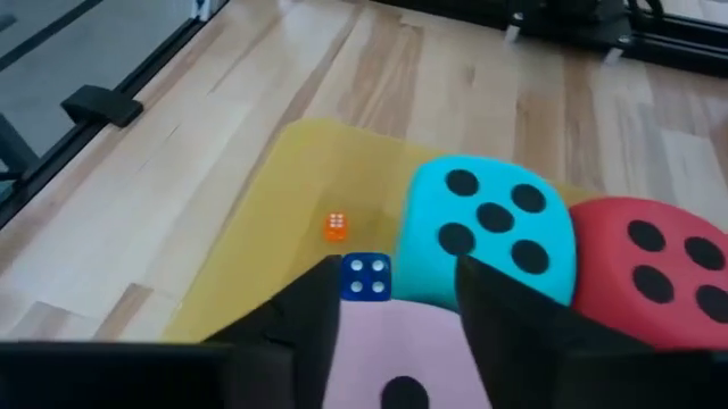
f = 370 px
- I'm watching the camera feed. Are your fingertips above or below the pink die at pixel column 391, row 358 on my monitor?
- above
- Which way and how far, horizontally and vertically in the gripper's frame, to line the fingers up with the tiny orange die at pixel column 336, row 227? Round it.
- left 3 centimeters, down 4 centimeters
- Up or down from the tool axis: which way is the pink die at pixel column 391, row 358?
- down
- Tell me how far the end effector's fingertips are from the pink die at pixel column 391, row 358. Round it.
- around 4 centimeters
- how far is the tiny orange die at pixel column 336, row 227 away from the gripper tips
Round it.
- around 13 centimeters
